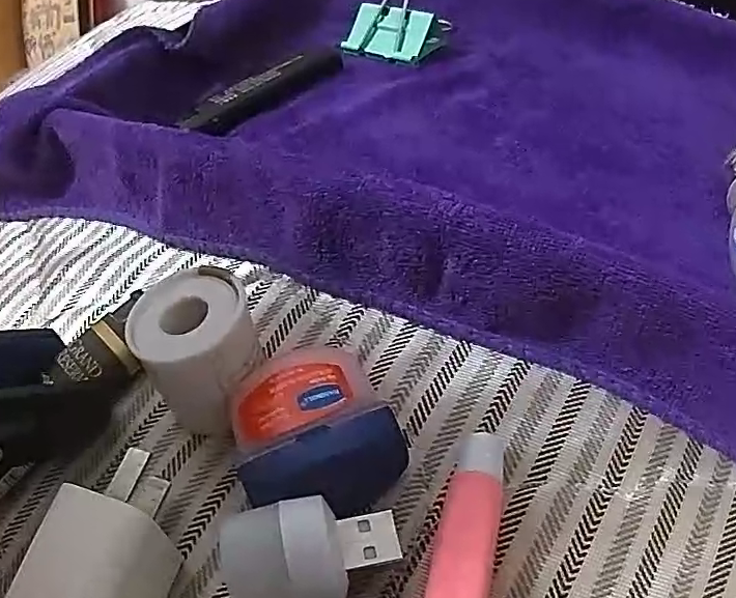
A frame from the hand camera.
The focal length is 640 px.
sensor-to-spot at pixel (544,411) distance (metres) = 0.146
the spot at pixel (652,65) observed depth (metres) = 0.263
dist the spot at pixel (437,434) to the spot at pixel (544,411) (metres) = 0.026
depth of the spot at pixel (397,346) (metres) = 0.166
the spot at pixel (384,296) observed depth (metres) = 0.171
camera depth of the spot at pixel (711,416) (metres) = 0.129
camera range to the spot at pixel (24,134) (metres) = 0.220
distance camera to the spot at pixel (437,434) (metres) = 0.146
